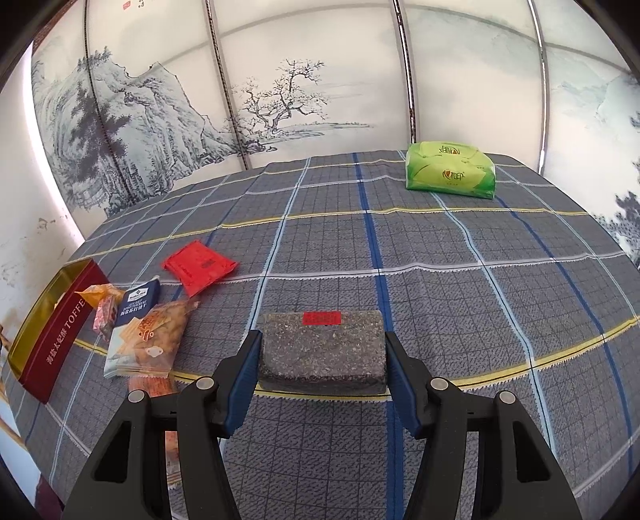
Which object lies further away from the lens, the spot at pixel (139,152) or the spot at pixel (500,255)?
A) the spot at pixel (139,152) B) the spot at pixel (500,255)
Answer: A)
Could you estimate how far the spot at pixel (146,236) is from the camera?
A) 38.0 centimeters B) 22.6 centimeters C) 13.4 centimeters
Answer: A)
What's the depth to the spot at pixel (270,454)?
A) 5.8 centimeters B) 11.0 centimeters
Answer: B)
